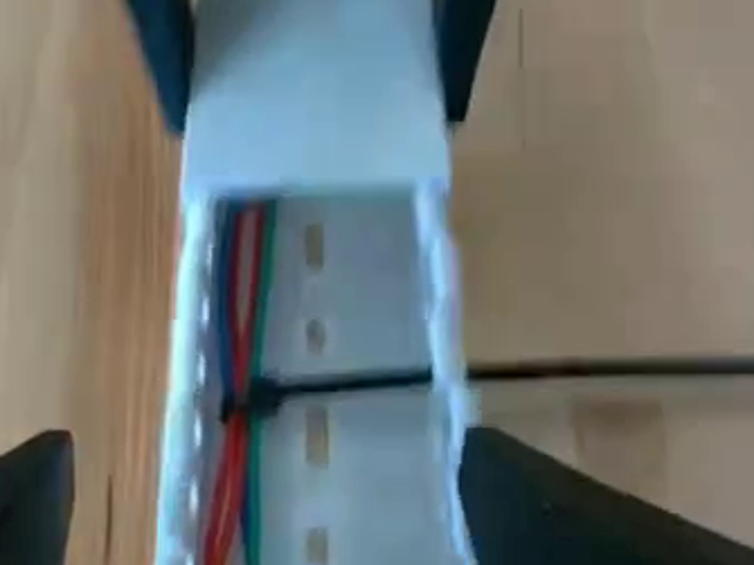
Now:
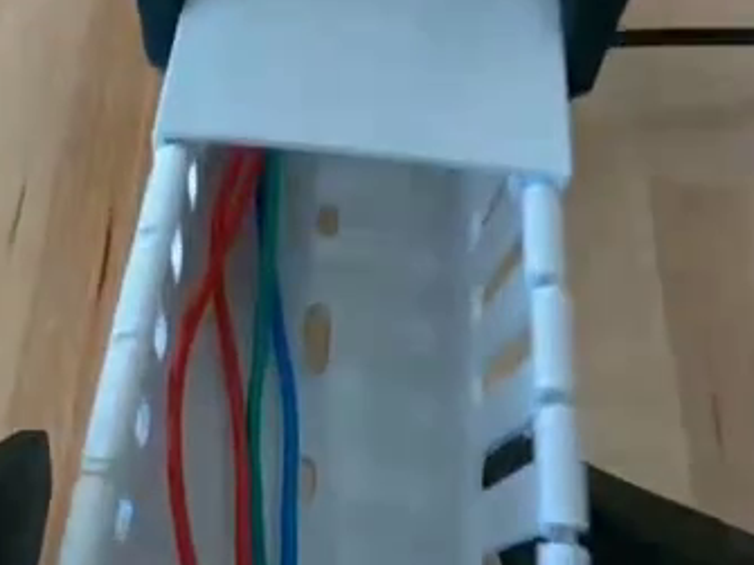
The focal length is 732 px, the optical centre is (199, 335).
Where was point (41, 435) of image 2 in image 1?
on the gripper
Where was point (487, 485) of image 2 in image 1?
on the gripper
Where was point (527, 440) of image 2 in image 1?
on the gripper
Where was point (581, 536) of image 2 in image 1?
on the gripper
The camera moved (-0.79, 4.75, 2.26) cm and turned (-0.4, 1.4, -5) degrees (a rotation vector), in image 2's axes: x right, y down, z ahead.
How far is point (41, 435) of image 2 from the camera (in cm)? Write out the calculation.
In image 1: it moves with the camera, so can't triangulate
Depth ≈ 10.4 cm
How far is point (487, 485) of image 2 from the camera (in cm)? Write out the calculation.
In image 1: it moves with the camera, so can't triangulate
Depth ≈ 10.3 cm
